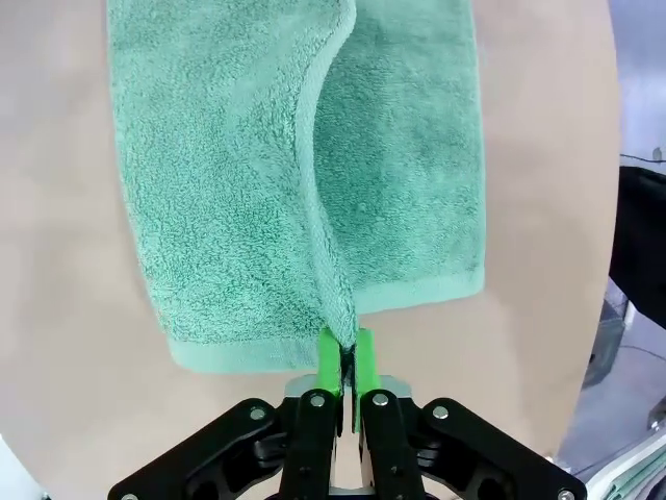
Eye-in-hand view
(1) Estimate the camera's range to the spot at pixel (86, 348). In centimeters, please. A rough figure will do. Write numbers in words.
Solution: Twenty-two centimetres.
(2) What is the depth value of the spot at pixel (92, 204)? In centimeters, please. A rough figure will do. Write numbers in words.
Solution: Nineteen centimetres.
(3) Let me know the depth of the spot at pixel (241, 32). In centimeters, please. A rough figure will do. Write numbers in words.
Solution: Sixteen centimetres.
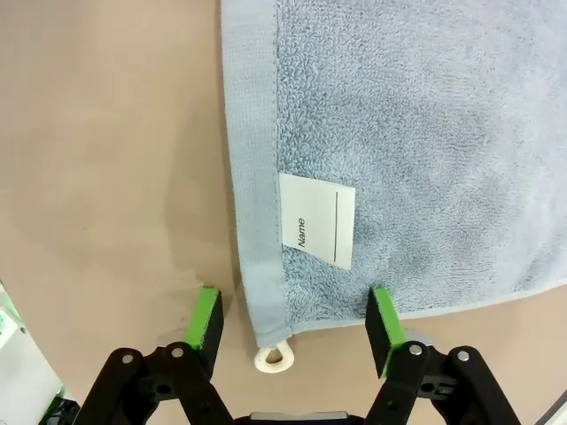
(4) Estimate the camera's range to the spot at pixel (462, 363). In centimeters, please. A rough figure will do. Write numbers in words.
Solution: Nine centimetres.
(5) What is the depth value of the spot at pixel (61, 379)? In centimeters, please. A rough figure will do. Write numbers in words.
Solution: Eighteen centimetres.
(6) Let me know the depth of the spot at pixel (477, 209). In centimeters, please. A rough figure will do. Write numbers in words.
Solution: Thirteen centimetres.
